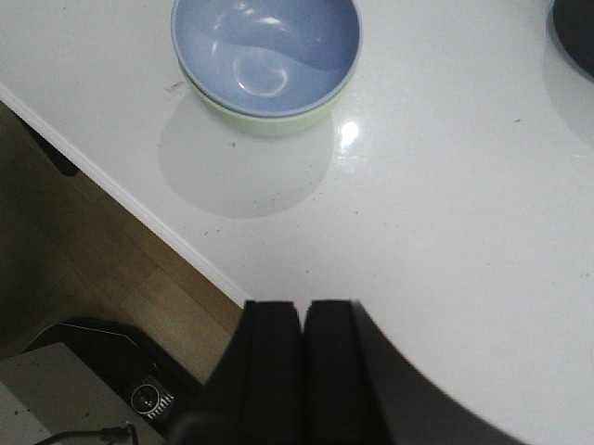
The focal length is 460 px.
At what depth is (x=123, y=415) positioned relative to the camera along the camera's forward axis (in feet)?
2.649

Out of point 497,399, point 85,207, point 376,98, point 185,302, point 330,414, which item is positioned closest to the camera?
point 330,414

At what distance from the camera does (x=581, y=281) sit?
34.7 cm

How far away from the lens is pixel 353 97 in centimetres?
39.9

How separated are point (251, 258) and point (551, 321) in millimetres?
222

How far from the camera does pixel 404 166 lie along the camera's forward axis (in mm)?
375

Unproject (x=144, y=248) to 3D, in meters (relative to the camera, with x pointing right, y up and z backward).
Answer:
(-0.384, -0.095, -1.177)

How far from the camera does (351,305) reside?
109mm

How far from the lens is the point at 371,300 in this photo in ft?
1.089

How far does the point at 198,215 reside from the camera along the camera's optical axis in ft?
1.143

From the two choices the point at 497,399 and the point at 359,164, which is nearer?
the point at 497,399

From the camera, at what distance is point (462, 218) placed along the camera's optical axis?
0.361 m

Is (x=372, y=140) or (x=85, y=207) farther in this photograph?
(x=85, y=207)

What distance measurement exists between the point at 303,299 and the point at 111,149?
19.3 cm

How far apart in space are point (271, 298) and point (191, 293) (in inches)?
33.86

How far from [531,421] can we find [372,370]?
28.8 cm

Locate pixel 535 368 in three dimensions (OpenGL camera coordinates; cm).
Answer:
(16.8, -10.9, -32.1)

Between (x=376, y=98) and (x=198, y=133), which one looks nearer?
(x=198, y=133)

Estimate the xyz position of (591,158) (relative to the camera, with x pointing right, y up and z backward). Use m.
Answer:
(0.251, 0.045, -0.389)

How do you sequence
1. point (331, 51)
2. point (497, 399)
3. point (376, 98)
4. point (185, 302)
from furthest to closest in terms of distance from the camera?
point (185, 302), point (376, 98), point (331, 51), point (497, 399)

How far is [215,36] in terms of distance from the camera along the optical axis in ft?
1.200

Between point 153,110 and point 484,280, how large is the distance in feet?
0.964

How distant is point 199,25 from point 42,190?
3.478 ft
